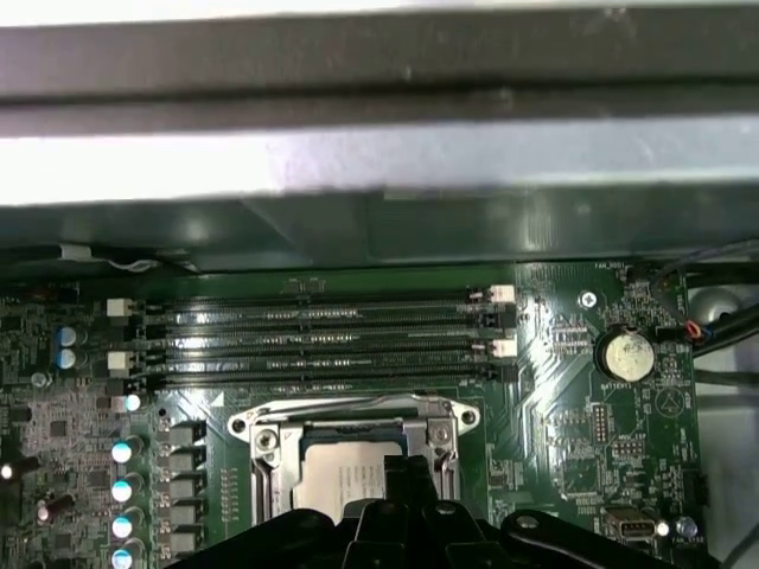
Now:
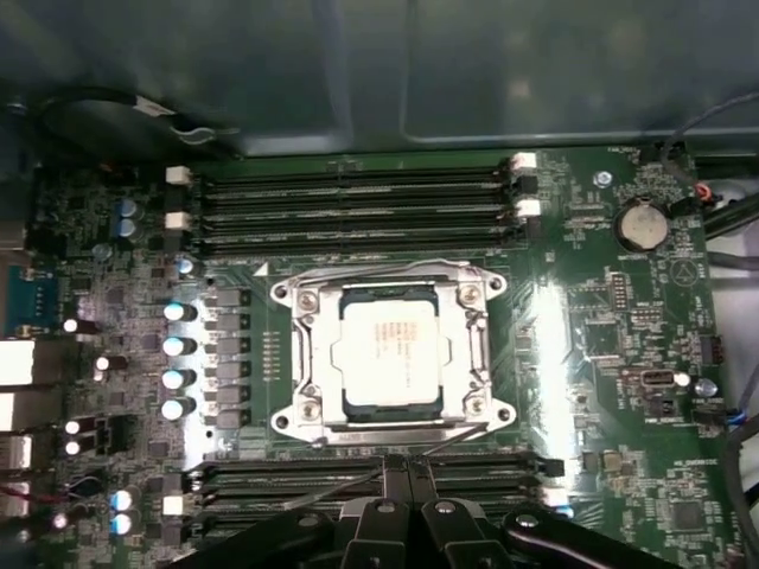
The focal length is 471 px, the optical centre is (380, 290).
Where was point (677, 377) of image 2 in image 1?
[658, 527]
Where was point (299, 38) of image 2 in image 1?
[234, 225]
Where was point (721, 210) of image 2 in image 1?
[712, 325]
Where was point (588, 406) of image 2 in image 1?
hidden
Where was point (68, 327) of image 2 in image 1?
[5, 474]
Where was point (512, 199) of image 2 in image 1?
[488, 329]
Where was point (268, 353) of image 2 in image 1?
[226, 492]
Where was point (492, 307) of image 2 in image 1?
[464, 444]
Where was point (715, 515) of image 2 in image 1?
out of view
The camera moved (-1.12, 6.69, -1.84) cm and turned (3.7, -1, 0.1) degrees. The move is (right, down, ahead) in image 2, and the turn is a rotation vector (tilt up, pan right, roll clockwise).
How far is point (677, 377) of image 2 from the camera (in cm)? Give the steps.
Match in image 1: (658, 527)
Lens distortion: small
Without the rotation = (658, 527) rotated by (-3.7, 1, -0.1) degrees = (680, 569)
Disparity in y = 569 - 377 = 192 px
Pixels from centre = 569 - 290 = 279 px
Depth = (focal length * move down - pixels from centre * move ahead) / disparity = (471 * 6.69 - 279 * (-1.84)) / 192 = (3150.99 - (-513.36)) / 192 = 3664.35 / 192 = 19.1 cm
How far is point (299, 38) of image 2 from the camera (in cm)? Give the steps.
Match in image 1: (234, 225)
Lens distortion: small
Without the rotation = (234, 225) rotated by (-3.7, 1, -0.1) degrees = (244, 256)
Disparity in y = 256 - 38 = 218 px
Pixels from centre = 256 - 290 = -34 px
Depth = (focal length * move down - pixels from centre * move ahead) / disparity = (471 * 6.69 - (-34) * (-1.84)) / 218 = (3150.99 - 62.56) / 218 = 3088.43 / 218 = 14.2 cm
